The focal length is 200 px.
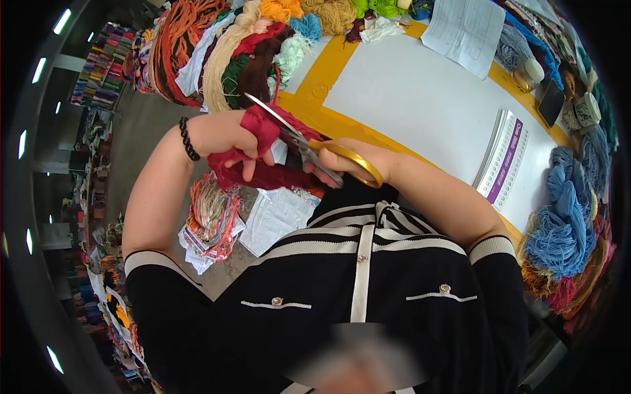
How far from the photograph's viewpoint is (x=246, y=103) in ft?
1.658

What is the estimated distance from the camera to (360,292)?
19.7cm

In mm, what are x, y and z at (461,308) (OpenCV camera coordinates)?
(147, 108, 138)

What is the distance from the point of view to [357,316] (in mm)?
175

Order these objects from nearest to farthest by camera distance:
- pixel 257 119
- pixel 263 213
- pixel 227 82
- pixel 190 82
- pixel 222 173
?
pixel 257 119, pixel 222 173, pixel 227 82, pixel 190 82, pixel 263 213

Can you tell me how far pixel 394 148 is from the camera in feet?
1.328

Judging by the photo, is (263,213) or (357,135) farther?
(263,213)

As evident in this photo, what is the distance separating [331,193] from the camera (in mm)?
570

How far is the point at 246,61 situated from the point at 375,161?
462 mm

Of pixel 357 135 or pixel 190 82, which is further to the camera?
pixel 190 82

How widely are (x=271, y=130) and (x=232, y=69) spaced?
1.250 feet

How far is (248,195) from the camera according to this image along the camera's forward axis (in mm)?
1306

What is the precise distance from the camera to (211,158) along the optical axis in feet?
0.864

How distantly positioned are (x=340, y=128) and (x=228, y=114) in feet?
0.903

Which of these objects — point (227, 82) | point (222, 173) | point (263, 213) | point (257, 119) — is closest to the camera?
point (257, 119)

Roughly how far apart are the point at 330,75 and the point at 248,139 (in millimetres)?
341

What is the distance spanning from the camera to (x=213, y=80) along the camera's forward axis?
0.476 m

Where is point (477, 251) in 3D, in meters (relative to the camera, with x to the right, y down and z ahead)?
(0.228, 0.073, 0.205)

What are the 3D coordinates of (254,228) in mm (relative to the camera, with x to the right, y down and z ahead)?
(-375, 195, 1276)

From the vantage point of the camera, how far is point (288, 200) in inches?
47.54

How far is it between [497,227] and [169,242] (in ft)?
1.621

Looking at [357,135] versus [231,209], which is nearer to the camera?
[357,135]

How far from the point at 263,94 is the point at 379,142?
1.068ft
